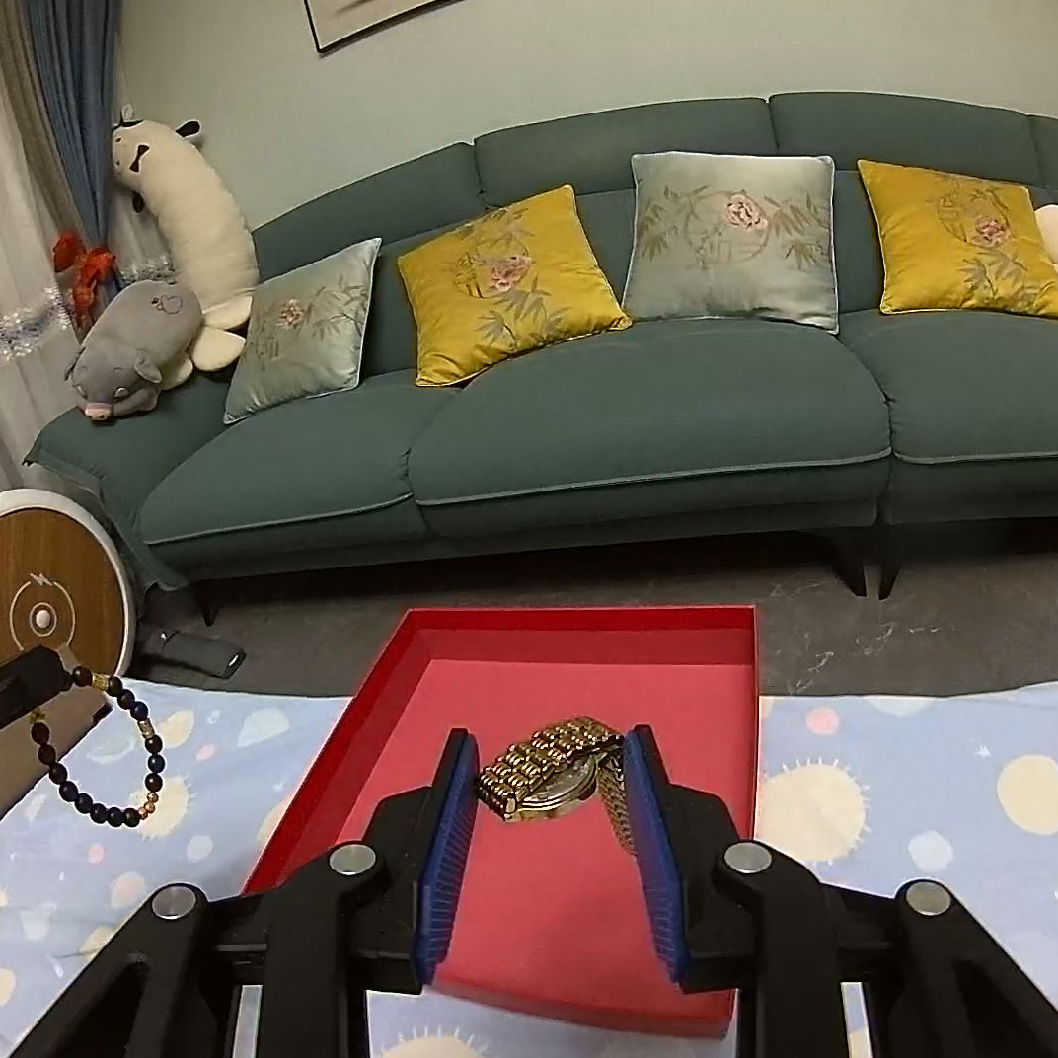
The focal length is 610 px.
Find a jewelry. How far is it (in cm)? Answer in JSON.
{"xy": [566, 762], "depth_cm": 12.2}
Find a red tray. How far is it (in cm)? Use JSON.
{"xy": [549, 936], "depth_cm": 26.2}
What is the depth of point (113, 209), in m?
1.28
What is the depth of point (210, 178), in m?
1.34
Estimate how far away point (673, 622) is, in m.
0.37
